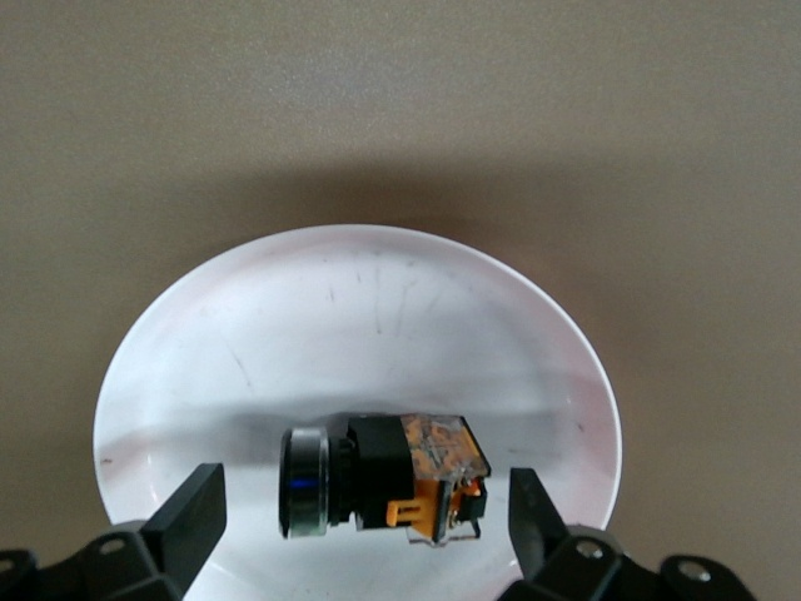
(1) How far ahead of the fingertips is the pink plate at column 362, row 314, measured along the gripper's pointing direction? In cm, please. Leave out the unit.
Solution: 1.3
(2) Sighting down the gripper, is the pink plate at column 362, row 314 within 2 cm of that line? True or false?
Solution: False
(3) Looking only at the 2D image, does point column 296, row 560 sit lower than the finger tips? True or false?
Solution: True
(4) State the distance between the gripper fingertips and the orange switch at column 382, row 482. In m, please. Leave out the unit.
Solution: 0.011
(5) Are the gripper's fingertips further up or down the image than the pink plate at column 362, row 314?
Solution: Down
